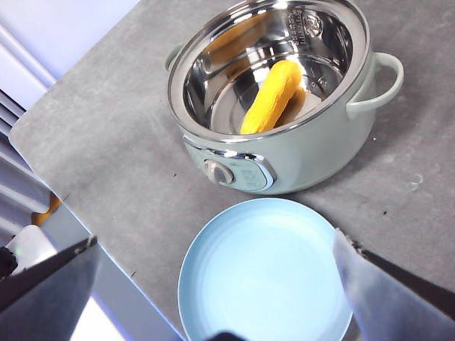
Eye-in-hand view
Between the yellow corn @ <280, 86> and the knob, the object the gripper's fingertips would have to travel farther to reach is the yellow corn.
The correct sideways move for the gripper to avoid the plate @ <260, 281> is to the left.
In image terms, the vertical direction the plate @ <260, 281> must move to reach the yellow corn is up.
